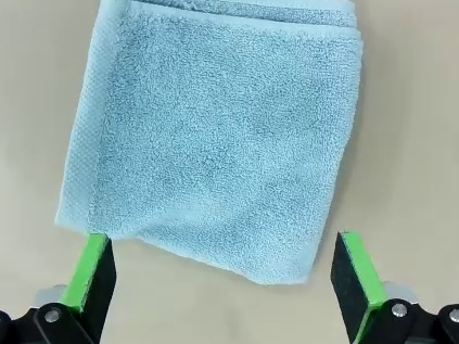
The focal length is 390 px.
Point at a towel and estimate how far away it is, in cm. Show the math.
Location: (215, 117)
Endpoints: (81, 95), (343, 150)
Span in pixels = √((343 − 81)² + (150 − 95)²) = 268 px
Actual span ≈ 16.5 cm
Distance from the camera = focal length × actual span / span in pixels = 390 × 16.5 / 268 = 24.0 cm
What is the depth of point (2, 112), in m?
0.31
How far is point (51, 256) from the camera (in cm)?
31.1
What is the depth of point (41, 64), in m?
0.29
